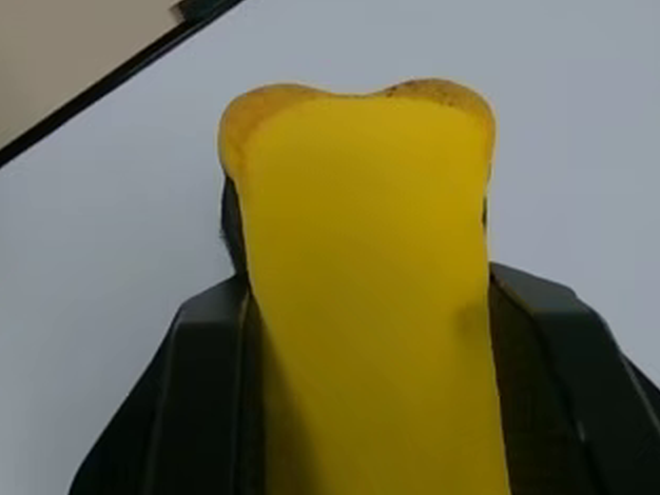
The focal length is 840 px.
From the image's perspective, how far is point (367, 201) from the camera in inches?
3.88

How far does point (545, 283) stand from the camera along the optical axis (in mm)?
98

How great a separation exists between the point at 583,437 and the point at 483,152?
4.4 centimetres

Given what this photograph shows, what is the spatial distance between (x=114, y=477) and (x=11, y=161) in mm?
145

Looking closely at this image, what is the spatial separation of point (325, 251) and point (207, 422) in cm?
3.1

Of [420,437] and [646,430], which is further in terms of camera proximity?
[420,437]

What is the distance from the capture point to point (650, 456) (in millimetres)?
69

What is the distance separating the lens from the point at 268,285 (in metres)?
0.095

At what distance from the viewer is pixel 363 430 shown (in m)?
0.093

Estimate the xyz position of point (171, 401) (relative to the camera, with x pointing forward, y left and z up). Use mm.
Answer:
(73, 14, -14)

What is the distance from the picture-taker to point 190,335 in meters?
0.084

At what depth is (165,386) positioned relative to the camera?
2.99 inches

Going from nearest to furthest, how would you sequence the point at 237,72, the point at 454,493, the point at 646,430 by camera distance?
the point at 646,430, the point at 454,493, the point at 237,72

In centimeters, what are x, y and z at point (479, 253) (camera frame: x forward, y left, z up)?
(10.0, -1.8, -0.1)

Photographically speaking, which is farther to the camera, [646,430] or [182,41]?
[182,41]

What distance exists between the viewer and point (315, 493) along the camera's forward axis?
92 millimetres

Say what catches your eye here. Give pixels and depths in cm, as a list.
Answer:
- yellow eraser [374, 397]: 9.4 cm
